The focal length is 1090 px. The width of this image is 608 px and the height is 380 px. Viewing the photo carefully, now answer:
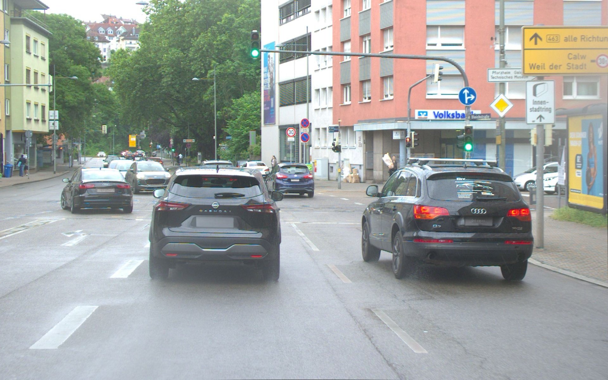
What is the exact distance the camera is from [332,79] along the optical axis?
2984 inches

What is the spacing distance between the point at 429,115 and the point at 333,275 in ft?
145

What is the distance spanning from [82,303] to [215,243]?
81.4 inches

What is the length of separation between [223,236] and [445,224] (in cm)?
311

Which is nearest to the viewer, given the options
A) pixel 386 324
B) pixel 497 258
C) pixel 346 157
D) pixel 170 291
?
pixel 386 324

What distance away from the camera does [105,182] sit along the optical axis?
33.1m

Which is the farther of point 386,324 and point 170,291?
point 170,291

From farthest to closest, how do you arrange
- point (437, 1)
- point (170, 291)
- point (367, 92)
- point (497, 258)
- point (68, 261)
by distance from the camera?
point (367, 92), point (437, 1), point (68, 261), point (497, 258), point (170, 291)

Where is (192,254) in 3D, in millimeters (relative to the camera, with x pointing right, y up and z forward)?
(-1419, -884, 14089)

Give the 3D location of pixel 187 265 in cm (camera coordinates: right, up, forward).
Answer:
(-152, -105, 1437)

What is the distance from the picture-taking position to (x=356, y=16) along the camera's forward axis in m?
70.0

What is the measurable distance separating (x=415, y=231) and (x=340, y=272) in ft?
7.26

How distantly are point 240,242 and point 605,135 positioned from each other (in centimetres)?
1783

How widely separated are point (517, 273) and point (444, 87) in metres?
45.6

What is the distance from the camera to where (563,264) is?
1941 centimetres

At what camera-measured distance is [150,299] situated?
13145 mm

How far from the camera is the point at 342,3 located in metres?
71.8

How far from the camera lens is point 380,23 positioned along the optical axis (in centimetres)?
6448

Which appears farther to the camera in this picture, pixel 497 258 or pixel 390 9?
pixel 390 9

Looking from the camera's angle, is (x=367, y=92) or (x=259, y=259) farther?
(x=367, y=92)

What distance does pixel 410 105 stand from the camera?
60.7 meters

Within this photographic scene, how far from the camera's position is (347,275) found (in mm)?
16580

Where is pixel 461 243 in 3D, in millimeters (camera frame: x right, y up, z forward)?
(2197, -779, 14951)
